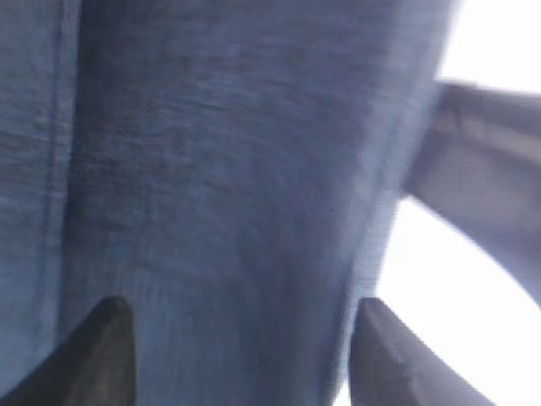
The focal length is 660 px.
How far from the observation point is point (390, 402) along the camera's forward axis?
95 millimetres

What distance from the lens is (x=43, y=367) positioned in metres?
0.092

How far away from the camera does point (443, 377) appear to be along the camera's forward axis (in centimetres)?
9.2

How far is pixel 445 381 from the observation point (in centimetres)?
9.0
